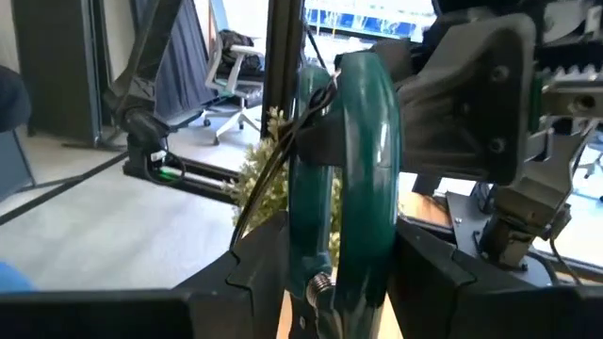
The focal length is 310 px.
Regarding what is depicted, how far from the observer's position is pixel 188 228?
157.1cm

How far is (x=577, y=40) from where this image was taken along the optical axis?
10.4cm

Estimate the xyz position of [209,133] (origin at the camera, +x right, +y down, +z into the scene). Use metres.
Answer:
(-0.836, -0.314, 2.598)

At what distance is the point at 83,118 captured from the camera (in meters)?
2.163

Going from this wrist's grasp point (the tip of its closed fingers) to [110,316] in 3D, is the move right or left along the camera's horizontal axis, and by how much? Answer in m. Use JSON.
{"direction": "left", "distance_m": 0.033}

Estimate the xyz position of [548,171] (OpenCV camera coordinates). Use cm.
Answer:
(29.1, 0.2, 36.4)

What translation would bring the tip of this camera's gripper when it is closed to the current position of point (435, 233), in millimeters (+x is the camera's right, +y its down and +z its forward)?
(193, 82, 375)

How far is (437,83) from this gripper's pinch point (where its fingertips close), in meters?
0.062

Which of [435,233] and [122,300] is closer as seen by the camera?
[122,300]

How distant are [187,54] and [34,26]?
0.985m

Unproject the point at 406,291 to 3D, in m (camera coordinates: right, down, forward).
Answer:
(0.026, 0.032, 0.080)

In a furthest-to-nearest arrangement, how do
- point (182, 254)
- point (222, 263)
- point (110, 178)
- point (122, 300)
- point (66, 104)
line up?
point (66, 104) → point (110, 178) → point (182, 254) → point (222, 263) → point (122, 300)

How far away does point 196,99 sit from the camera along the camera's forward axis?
112.90 inches

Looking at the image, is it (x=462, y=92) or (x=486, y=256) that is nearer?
(x=462, y=92)

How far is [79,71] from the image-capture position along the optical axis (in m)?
2.021

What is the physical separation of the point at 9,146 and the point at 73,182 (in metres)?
0.331

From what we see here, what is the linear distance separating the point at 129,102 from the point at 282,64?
267 mm

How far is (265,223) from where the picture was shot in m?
0.093

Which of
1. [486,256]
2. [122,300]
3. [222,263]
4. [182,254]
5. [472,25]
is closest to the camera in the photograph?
[122,300]

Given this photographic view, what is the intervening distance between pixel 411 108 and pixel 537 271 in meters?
0.454

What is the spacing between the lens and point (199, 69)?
279.6 centimetres

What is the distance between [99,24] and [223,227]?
1.638 metres

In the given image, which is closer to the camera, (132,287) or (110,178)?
(132,287)

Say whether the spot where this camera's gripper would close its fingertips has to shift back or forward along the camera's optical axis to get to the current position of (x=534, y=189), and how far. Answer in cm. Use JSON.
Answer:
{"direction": "forward", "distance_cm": 26.3}

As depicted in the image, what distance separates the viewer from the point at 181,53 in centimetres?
252.9

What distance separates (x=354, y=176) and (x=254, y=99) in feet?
9.447

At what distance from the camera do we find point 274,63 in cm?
37.8
